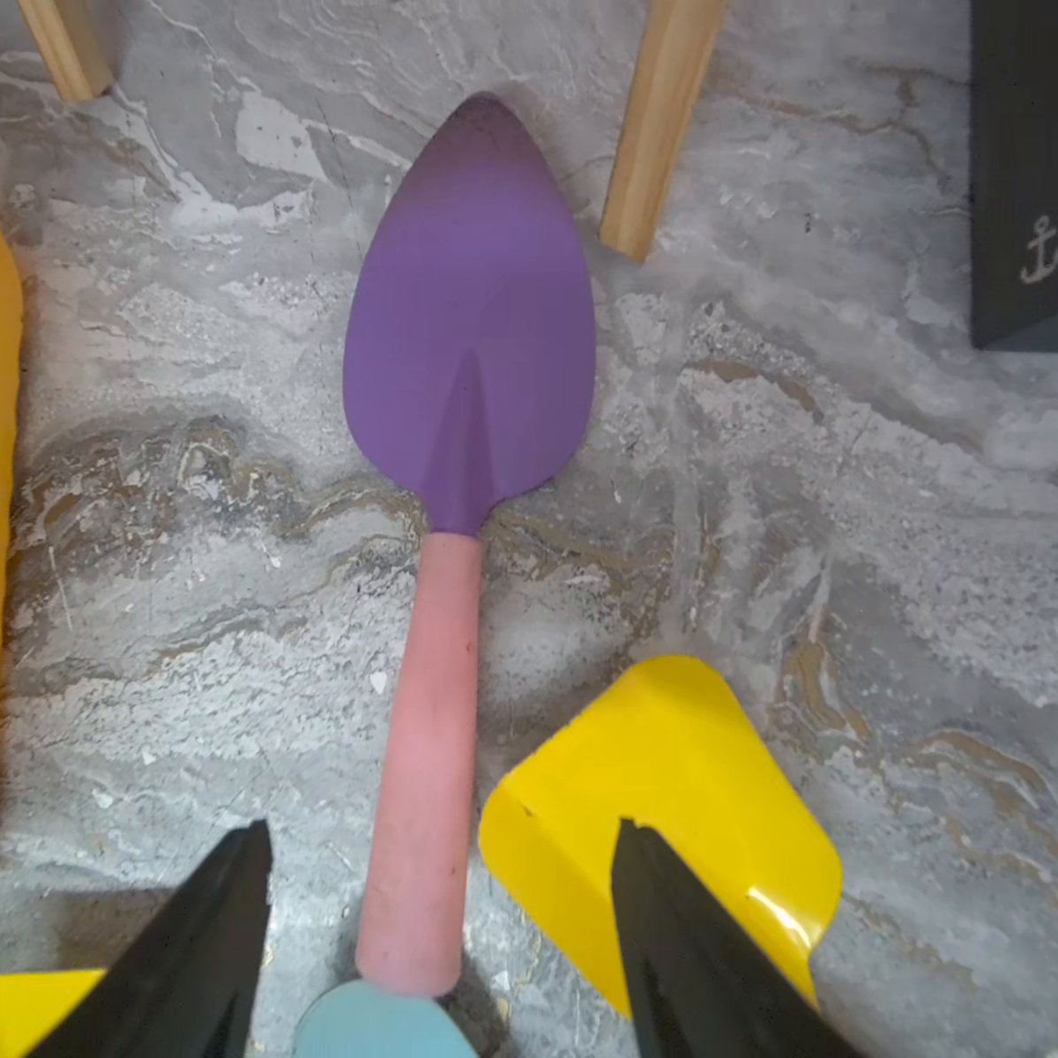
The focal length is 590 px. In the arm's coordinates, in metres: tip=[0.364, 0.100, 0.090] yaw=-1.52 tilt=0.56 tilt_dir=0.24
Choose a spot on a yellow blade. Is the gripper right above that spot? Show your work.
Yellow blade: at (661, 806)
Where the gripper would land: (477, 750)
Offset right in the picture ≈ 0.047 m
Offset up in the picture ≈ -0.013 m
Picture right, in the arm's axes = (cos(yaw), sin(yaw)) = (cos(-1.52), sin(-1.52)) = (0.051, -0.999)
Picture up, in the arm's axes = (-sin(yaw), cos(yaw)) = (0.999, 0.051)
Move = offset right * picture right + offset up * picture up = 0.047 * (0.051, -0.999) + (-0.013) * (0.999, 0.051) = (-0.011, -0.048) m
Target = tip + move = (0.364, 0.100) + (-0.011, -0.048) = (0.353, 0.052) m
Distance to move = sqrt((-0.011)^2 + (-0.048)^2) = 0.049 m
Lined up (within 0.02 m)? 0.049 >= 0.02, so no
